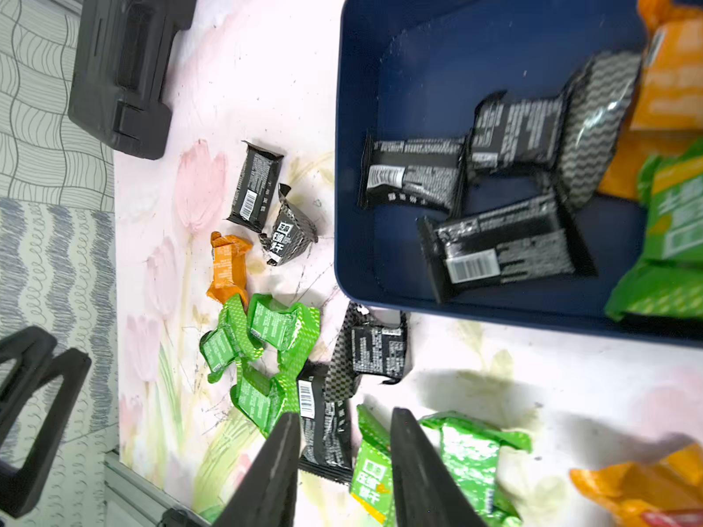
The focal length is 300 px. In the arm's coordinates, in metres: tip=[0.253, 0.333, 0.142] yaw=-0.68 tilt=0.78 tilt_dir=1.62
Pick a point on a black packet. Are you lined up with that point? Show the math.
Black packet: pixel (262, 165)
Where the gripper would land if lowered straight down: (447, 354)
Gap right in the picture ≈ -0.163 m
Gap up in the picture ≈ 0.149 m
Picture right, in the arm's axes = (cos(yaw), sin(yaw)) = (cos(-0.68), sin(-0.68)) = (0.778, -0.629)
Picture up, in the arm's axes = (-sin(yaw), cos(yaw)) = (0.629, 0.778)
Move = gap right × picture right + gap up × picture up = -0.163 × (0.778, -0.629) + 0.149 × (0.629, 0.778) = (-0.033, 0.218) m
Goal = tip + move = (0.253, 0.333) + (-0.033, 0.218) = (0.220, 0.551) m
Length of the move = √((-0.033)² + 0.218²) = 0.220 m
Lined up (within 0.02 m)? 0.220 ≥ 0.02, so no
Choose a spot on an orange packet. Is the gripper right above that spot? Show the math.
Orange packet: pixel (230, 246)
Where the gripper would land if lowered straight down: (447, 354)
Gap right in the picture ≈ -0.211 m
Gap up in the picture ≈ 0.079 m
Picture right, in the arm's axes = (cos(yaw), sin(yaw)) = (cos(-0.68), sin(-0.68)) = (0.778, -0.629)
Picture up, in the arm's axes = (-sin(yaw), cos(yaw)) = (0.629, 0.778)
Move = gap right × picture right + gap up × picture up = -0.211 × (0.778, -0.629) + 0.079 × (0.629, 0.778) = (-0.114, 0.194) m
Goal = tip + move = (0.253, 0.333) + (-0.114, 0.194) = (0.139, 0.527) m
Length of the move = √((-0.114)² + 0.194²) = 0.225 m
Lined up (within 0.02 m)? 0.225 ≥ 0.02, so no
